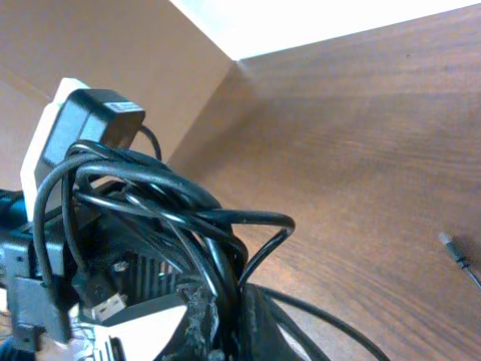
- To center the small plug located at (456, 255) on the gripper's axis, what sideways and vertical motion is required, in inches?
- right 7.7 inches, down 4.2 inches
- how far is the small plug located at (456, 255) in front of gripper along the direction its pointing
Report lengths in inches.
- 6.4 inches
